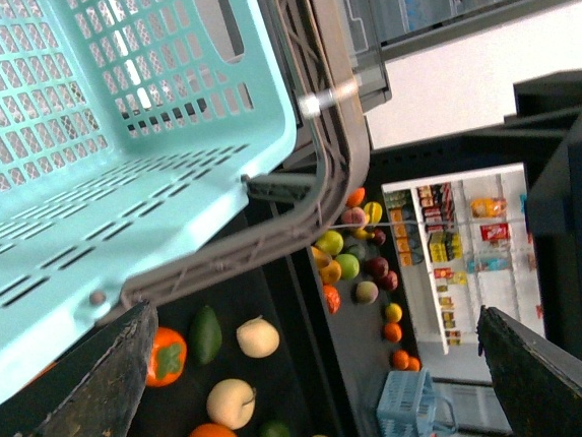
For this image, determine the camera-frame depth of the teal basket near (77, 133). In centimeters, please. Approx. 38 centimeters
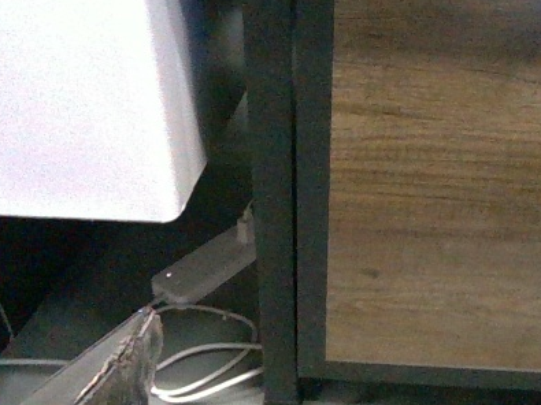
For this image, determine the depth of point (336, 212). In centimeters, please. Approx. 49 centimeters
